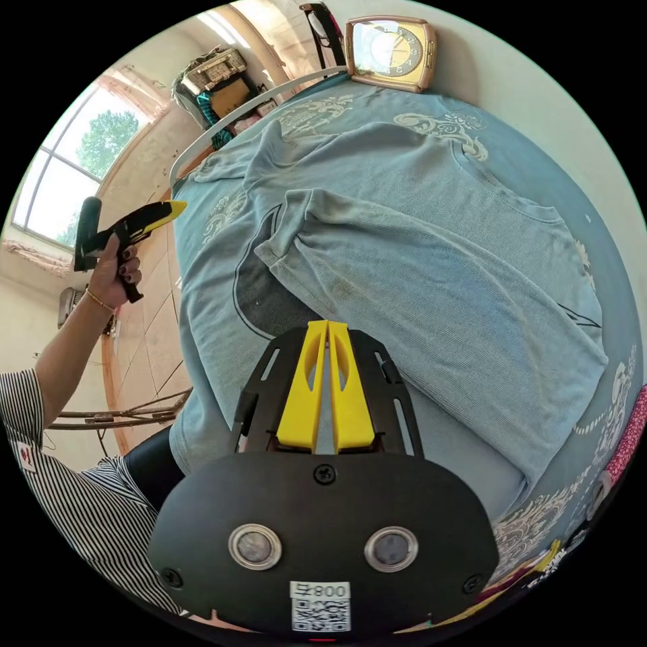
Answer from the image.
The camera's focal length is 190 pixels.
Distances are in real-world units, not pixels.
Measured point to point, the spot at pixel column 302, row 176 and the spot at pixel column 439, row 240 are 332 mm apart.
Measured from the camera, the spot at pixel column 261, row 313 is 324 mm away.
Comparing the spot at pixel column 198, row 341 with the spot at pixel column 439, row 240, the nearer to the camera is the spot at pixel column 439, row 240.
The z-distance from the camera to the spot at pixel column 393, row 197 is 285 mm.
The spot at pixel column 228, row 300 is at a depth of 347 mm.
